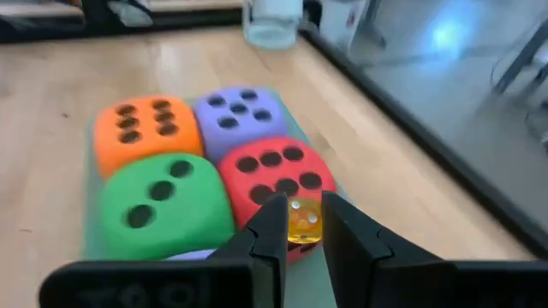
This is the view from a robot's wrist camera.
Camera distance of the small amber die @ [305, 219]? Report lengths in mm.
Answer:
100 mm
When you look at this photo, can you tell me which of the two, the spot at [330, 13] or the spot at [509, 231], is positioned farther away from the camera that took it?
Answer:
the spot at [330, 13]
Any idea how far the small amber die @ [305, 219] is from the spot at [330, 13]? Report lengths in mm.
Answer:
2219 mm
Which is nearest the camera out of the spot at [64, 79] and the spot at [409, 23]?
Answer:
the spot at [64, 79]
